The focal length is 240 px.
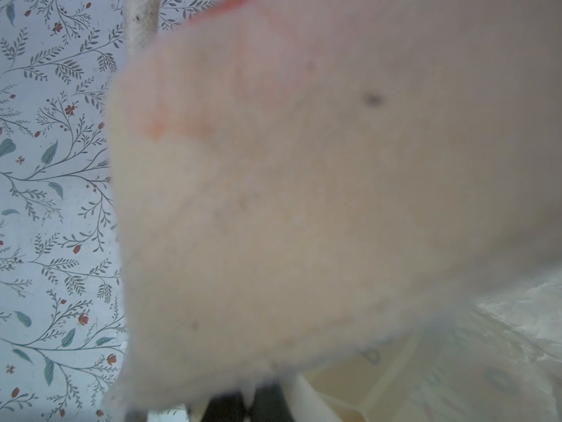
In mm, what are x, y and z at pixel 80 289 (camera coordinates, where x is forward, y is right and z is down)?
(262, -249, 92)

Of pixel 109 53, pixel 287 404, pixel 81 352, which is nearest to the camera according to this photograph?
pixel 287 404

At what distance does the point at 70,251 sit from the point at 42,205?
6.8cm

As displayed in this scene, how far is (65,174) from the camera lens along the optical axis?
0.27 m

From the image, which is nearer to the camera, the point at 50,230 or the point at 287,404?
the point at 287,404

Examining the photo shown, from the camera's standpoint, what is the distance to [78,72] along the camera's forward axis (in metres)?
0.28

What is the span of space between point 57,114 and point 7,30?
0.15 meters

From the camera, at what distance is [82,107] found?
0.28m

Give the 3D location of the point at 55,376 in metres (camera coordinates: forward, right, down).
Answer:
(0.251, -0.272, 0.188)

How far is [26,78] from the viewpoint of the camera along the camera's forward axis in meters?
0.28

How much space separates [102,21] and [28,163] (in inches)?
8.26

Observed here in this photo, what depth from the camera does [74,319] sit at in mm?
259

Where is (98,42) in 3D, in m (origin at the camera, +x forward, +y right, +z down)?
(0.292, -0.252, -0.219)

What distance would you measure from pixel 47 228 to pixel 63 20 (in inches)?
10.81

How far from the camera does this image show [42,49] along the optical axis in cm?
28.2

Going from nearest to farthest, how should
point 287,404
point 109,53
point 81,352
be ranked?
point 287,404 < point 81,352 < point 109,53

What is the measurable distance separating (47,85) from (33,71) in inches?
1.21

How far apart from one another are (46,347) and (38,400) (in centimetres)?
5.7

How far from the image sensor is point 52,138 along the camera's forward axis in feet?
0.90

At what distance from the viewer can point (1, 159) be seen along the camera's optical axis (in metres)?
0.26

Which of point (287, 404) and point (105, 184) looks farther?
point (105, 184)

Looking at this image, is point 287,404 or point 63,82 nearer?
point 287,404

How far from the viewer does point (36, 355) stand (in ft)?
0.82
